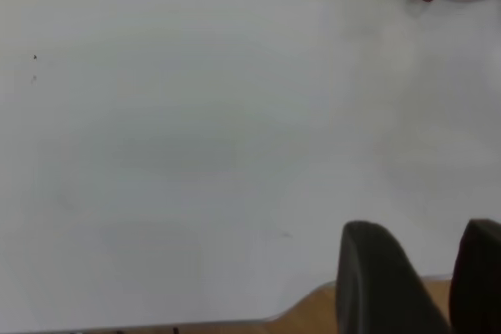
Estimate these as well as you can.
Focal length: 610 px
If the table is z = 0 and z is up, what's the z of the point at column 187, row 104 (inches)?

Roughly 0.0 inches.

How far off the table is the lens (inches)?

Roughly 18.1 inches.

